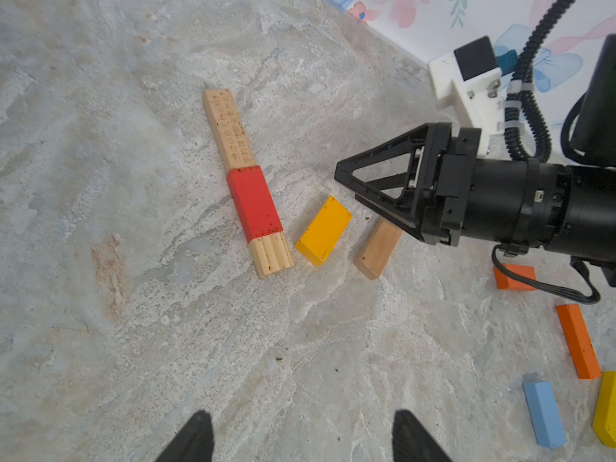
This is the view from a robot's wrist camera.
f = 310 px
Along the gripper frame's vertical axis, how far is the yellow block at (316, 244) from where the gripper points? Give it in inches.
It's 1.4 in down in the gripper's frame.
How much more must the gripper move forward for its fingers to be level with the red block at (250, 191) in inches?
The red block at (250, 191): 7.6 in.
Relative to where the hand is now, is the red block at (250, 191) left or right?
I'm going with left.
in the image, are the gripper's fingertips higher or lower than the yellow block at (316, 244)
In the image, the gripper's fingertips appear lower than the yellow block at (316, 244).
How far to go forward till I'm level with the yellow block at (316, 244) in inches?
7.3 in ahead.
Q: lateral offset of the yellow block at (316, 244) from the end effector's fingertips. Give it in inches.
Roughly 0.4 in to the right.
